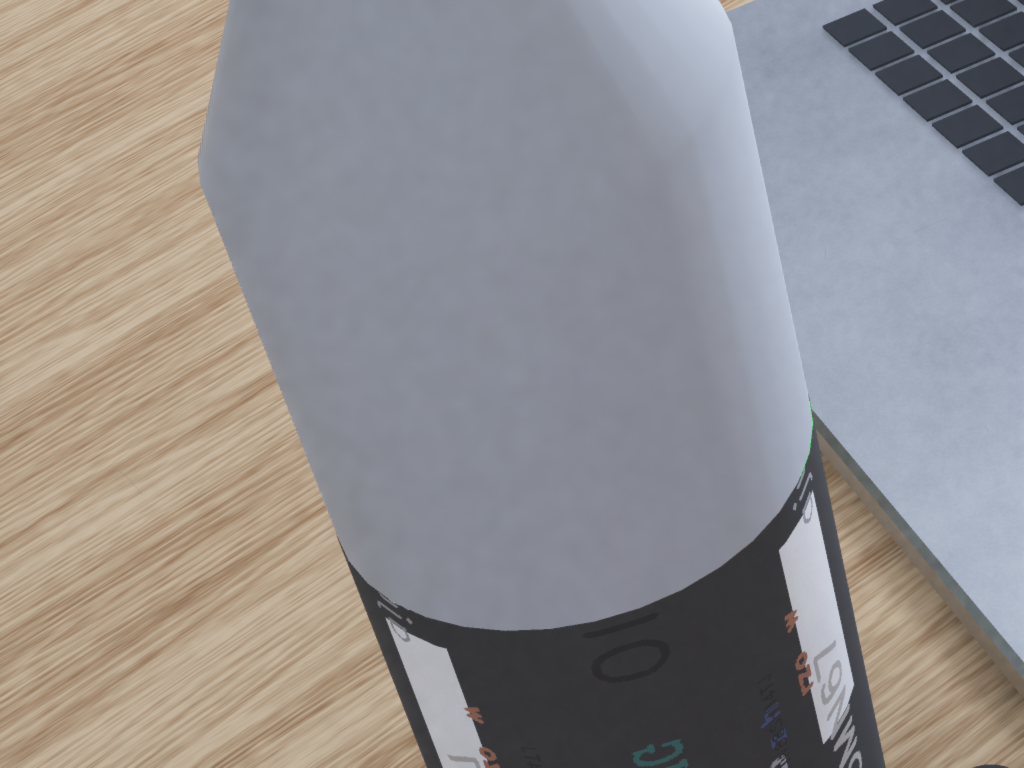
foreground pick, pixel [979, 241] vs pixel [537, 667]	pixel [537, 667]
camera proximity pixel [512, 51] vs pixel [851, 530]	pixel [512, 51]
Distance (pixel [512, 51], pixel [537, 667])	11.2 cm
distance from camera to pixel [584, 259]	34.0 cm
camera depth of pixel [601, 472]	36.3 cm
